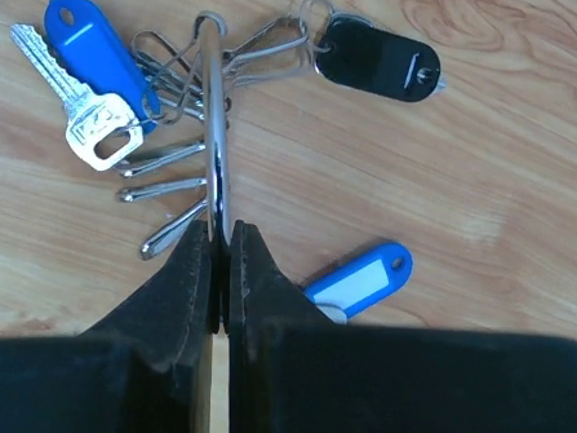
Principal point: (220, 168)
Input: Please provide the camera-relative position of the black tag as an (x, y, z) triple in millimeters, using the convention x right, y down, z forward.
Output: (53, -38, 195)
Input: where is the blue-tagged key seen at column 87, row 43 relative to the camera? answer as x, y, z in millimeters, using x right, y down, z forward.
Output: (-40, -37, 165)
